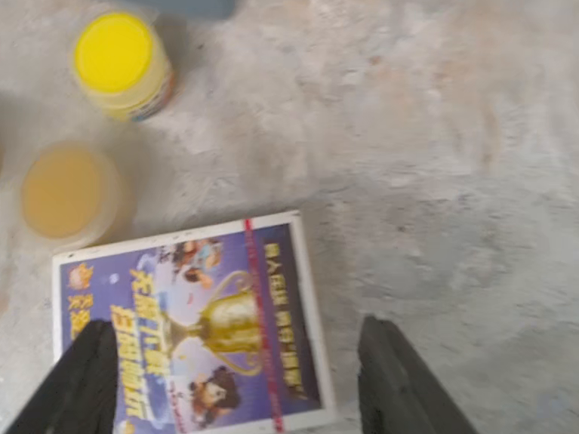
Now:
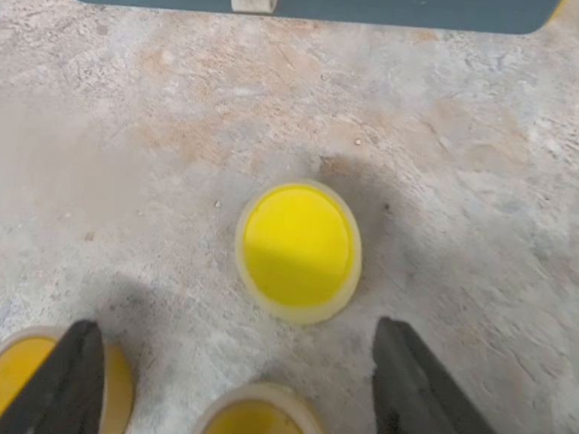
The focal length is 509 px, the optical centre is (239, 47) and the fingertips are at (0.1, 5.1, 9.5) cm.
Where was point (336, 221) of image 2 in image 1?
[144, 39]
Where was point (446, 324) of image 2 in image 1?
[226, 124]
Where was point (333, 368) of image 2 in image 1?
[145, 150]
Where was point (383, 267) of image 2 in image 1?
[191, 86]
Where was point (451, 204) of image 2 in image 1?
[247, 46]
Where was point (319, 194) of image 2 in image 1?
[134, 21]
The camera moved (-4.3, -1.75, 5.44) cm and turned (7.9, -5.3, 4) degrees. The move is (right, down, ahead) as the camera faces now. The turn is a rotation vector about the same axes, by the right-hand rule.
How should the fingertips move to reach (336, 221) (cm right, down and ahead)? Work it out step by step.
Same point in image 1: (144, 39)
Lens distortion: small
Without the rotation = (144, 39) rotated by (-7.9, 5.3, -4) degrees = (194, 114)
Disparity in x = 194 - 336 = -142 px
Pixels from centre = 194 - 239 = -45 px
Depth = (focal length · move right - pixels from centre · move ahead) / disparity = (509 · (-4.3) - (-45) · 5.44) / (-142) = (-2188.7 - (-244.8)) / (-142) = -1943.9 / (-142) = 13.7 cm
Right of the camera ≈ 2.6 cm
Down from the camera ≈ 4.4 cm
From the fingertips = (right, down, depth) - fingertips = (2.6, 4.4, 13.7) - (0.1, 5.1, 9.5) = (2.5, -0.7, 4.2) cm
Between the fingers? no
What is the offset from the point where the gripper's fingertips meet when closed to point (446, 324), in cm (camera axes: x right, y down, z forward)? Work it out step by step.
Same point in image 1: (226, 124)
Lens distortion: small
Without the rotation = (226, 124) rotated by (-7.9, 5.3, -4) degrees = (282, 197)
Disparity in x = 282 - 446 = -164 px
Pixels from centre = 282 - 239 = 43 px
Depth = (focal length · move right - pixels from centre · move ahead) / disparity = (509 · (-4.3) - 43 · 5.44) / (-164) = (-2188.7 - 233.92) / (-164) = -2422.62 / (-164) = 14.8 cm
Right of the camera ≈ 6.1 cm
Down from the camera ≈ 7.5 cm
From the fingertips = (right, down, depth) - fingertips = (6.1, 7.5, 14.8) - (0.1, 5.1, 9.5) = (6.0, 2.4, 5.3) cm
Between the fingers? no
